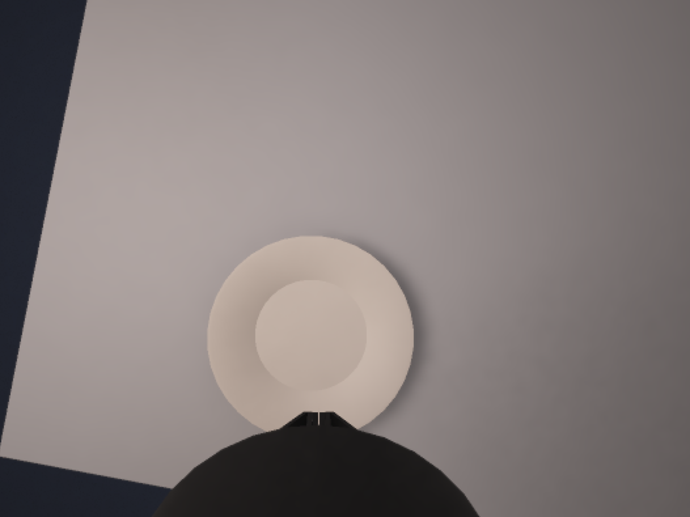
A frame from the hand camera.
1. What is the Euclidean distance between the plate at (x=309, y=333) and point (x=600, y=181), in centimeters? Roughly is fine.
~28 centimeters
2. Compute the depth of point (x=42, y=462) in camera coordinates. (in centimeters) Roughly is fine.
~27 centimeters
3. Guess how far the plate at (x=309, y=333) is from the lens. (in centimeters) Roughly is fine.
~29 centimeters
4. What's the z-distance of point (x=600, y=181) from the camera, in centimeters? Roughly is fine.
~31 centimeters
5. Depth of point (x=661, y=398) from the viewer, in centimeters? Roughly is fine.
~32 centimeters
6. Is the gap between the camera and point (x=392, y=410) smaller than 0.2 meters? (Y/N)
N
